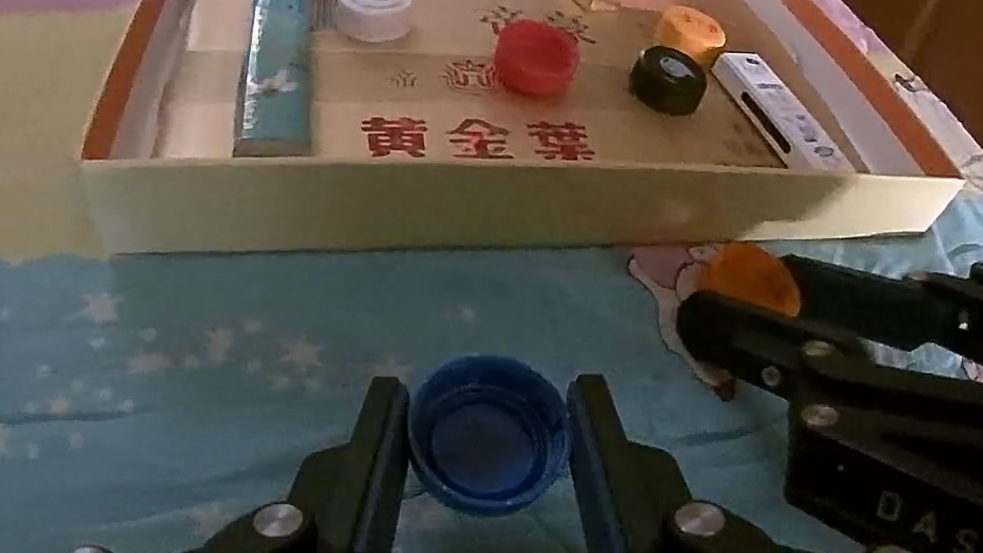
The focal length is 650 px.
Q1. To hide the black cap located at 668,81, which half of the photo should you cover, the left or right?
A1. Right.

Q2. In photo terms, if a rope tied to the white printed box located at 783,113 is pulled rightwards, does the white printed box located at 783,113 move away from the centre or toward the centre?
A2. Away from the centre.

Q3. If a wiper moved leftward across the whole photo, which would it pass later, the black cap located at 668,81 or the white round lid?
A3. The white round lid.

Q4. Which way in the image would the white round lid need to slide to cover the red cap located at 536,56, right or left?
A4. Right.

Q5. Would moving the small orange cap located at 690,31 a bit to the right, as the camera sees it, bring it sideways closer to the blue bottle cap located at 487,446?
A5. No.

